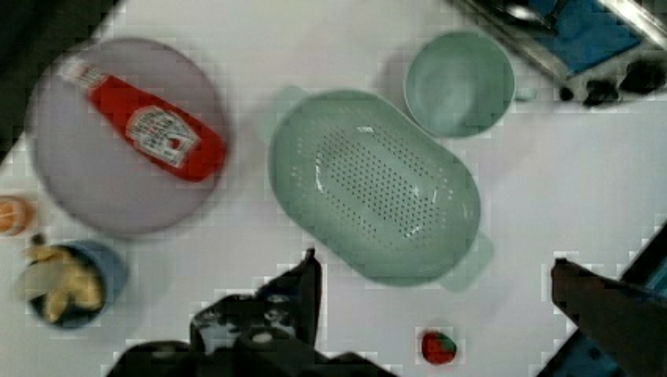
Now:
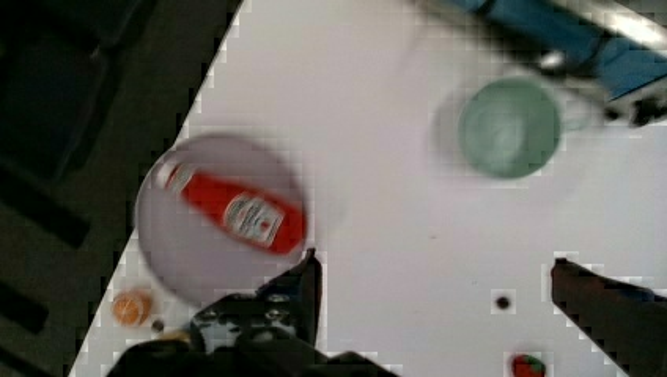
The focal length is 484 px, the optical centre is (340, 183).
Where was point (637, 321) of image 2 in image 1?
on the gripper
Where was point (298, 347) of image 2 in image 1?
on the gripper
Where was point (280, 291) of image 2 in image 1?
on the gripper
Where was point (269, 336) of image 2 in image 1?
on the gripper
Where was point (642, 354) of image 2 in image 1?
on the gripper
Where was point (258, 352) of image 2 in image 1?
on the gripper
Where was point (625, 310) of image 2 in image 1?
on the gripper
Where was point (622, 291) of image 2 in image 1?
on the gripper
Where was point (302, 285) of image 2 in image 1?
on the gripper
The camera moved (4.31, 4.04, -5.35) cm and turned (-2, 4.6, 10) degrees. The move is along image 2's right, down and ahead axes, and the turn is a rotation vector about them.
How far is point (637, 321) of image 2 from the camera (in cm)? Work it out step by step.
Match in image 1: it moves with the camera, so can't triangulate
Estimated depth: about 12.4 cm
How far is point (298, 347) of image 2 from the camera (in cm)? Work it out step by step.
Match in image 1: it moves with the camera, so can't triangulate
Estimated depth: about 9.9 cm
